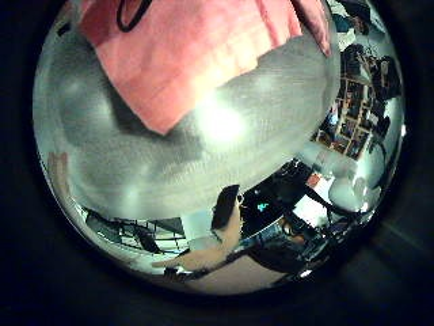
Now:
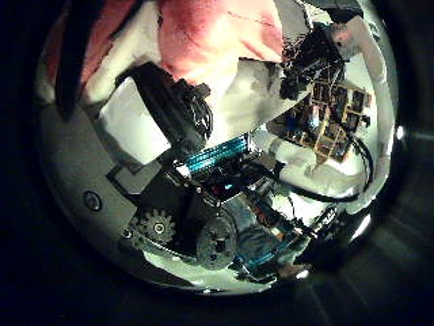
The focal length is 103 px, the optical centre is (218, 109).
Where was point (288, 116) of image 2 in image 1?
hidden
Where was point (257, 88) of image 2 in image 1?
[319, 90]
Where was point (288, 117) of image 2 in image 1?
hidden
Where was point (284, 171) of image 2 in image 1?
[332, 188]
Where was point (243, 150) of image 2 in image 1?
hidden
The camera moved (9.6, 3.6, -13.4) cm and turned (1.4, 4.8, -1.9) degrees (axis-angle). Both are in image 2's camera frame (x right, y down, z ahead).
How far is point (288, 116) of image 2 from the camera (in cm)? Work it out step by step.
Same point in image 1: hidden, so can't triangulate
Depth: about 209.4 cm
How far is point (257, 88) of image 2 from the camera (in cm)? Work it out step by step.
Same point in image 1: (319, 90)
Lens distortion: too large to triangulate
Depth: about 32.9 cm
